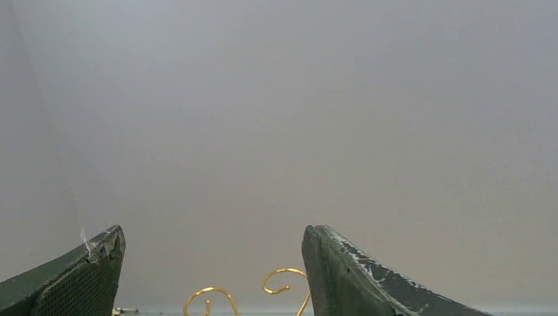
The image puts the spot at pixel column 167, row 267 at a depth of 31.7 inches.
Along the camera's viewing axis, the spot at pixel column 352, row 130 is 26.0 inches out.
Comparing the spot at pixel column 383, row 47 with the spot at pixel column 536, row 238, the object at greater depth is the spot at pixel column 536, row 238.
